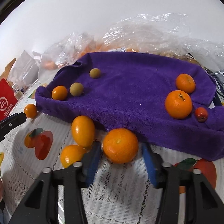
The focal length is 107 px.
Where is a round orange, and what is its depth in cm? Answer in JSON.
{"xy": [120, 145], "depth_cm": 10.2}
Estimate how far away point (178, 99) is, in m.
0.125
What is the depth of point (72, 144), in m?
0.136
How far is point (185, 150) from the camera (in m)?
0.113
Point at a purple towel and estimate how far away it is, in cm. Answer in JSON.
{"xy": [133, 89], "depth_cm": 19.0}
